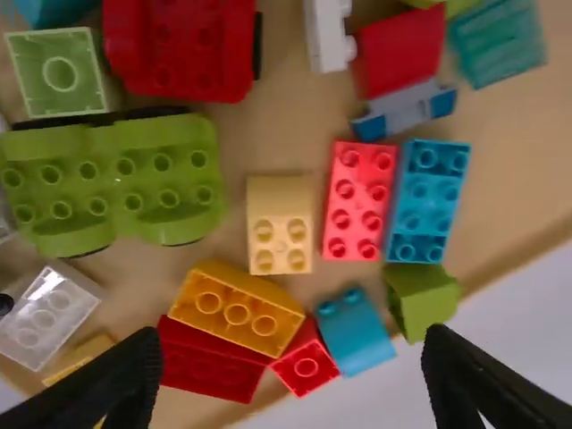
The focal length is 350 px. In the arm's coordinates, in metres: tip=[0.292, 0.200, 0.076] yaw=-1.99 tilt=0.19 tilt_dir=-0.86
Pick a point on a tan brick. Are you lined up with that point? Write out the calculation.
Tan brick: at (280, 225)
Going straight down, the gripper lands at: (281, 241)
Offset right in the image ≈ -0.001 m
Offset up in the image ≈ 0.007 m
Image right, in the arm's axes = (cos(yaw), sin(yaw)) = (cos(-1.99), sin(-1.99)) = (-0.407, -0.913)
Image up, in the arm's axes = (-sin(yaw), cos(yaw)) = (0.913, -0.407)
Move = offset right × image right + offset up × image up = -0.001 × (-0.407, -0.913) + 0.007 × (0.913, -0.407) = (0.007, -0.002) m
Goal = tip + move = (0.292, 0.200) + (0.007, -0.002) = (0.299, 0.198) m
Distance to move = √(0.007² + (-0.002)²) = 0.007 m
Lined up (within 0.02 m)? 0.007 < 0.02, so yes
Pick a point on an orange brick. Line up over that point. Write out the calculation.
Orange brick: at (237, 308)
Going straight down, the gripper lands at: (281, 241)
Offset right in the image ≈ -0.024 m
Offset up in the image ≈ -0.041 m
Image right, in the arm's axes = (cos(yaw), sin(yaw)) = (cos(-1.99), sin(-1.99)) = (-0.407, -0.913)
Image up, in the arm's axes = (-sin(yaw), cos(yaw)) = (0.913, -0.407)
Move = offset right × image right + offset up × image up = -0.024 × (-0.407, -0.913) + (-0.041) × (0.913, -0.407) = (-0.028, 0.039) m
Goal = tip + move = (0.292, 0.200) + (-0.028, 0.039) = (0.264, 0.239) m
Distance to move = √((-0.028)² + 0.039²) = 0.048 m
Lined up before moving (within 0.02 m)? 0.048 ≥ 0.02, so no
